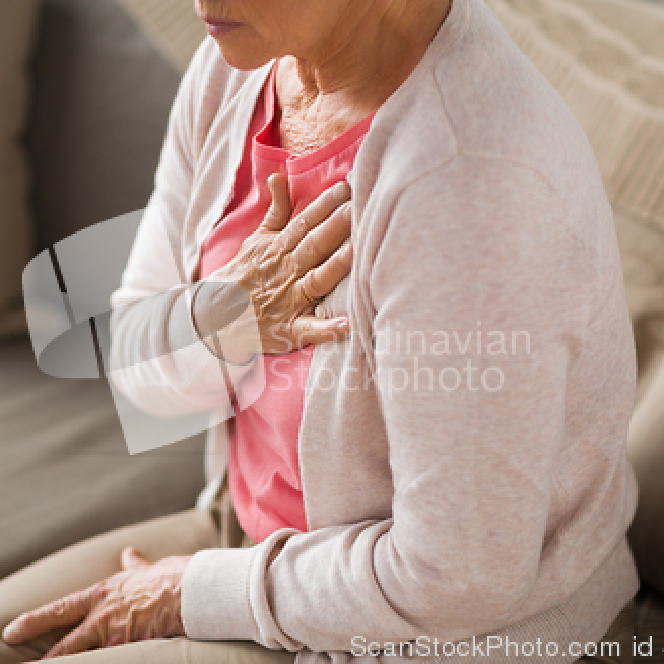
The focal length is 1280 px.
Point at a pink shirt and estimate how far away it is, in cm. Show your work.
Position in the image: (285, 372)
Opposite edges: (260, 539), (273, 76)
Apparent span = sqrt((273 - 260)**2 + (539 - 76)**2) = 463 px
True span ~ 37.0 cm
Distance = focal length * true span / apparent span = 1280 * 37.0 / 463 = 102.3 cm
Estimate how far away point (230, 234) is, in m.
1.04
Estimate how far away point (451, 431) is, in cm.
83.7
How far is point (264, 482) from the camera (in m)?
1.04
